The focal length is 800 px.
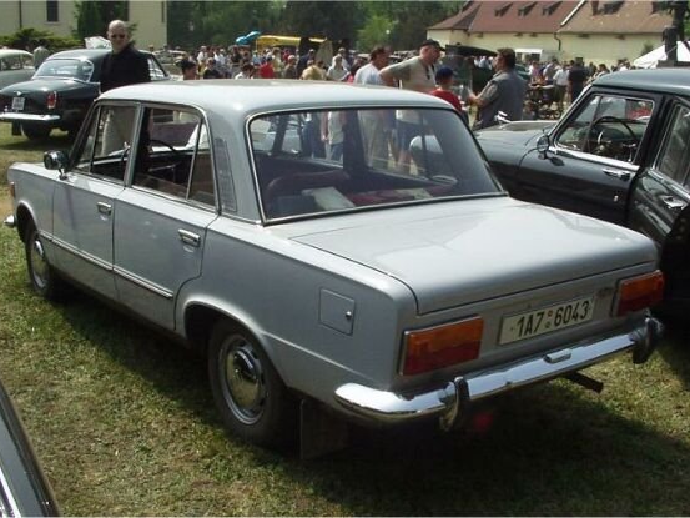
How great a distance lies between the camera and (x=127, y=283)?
4.03 m

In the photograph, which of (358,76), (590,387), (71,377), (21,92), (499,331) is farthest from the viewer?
(21,92)

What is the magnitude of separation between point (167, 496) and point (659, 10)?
58.6 metres

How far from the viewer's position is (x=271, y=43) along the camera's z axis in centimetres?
5258

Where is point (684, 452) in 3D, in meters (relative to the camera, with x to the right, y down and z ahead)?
(1.53, 0.87, 3.60)

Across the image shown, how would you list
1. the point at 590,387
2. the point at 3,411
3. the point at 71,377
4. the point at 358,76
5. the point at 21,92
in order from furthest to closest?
the point at 21,92
the point at 358,76
the point at 71,377
the point at 590,387
the point at 3,411

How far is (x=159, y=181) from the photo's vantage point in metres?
4.00

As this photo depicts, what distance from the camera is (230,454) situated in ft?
11.3

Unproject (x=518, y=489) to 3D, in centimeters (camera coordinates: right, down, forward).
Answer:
(70, 93, 322)

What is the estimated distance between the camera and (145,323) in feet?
13.2

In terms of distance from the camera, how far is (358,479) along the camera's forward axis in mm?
3269

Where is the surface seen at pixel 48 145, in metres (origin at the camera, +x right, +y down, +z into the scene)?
(-4.96, -1.90, 13.37)

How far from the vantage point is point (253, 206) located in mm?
3318

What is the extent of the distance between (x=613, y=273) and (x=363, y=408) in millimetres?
1253

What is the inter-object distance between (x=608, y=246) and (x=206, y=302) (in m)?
1.70

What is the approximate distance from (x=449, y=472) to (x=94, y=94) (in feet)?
36.5

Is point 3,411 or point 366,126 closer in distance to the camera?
point 3,411

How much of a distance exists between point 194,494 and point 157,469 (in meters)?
0.26

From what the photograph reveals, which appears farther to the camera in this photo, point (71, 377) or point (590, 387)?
point (71, 377)

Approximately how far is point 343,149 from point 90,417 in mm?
1754

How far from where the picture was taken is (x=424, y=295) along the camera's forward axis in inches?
105

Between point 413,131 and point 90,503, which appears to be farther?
point 413,131

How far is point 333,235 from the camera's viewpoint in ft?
10.3
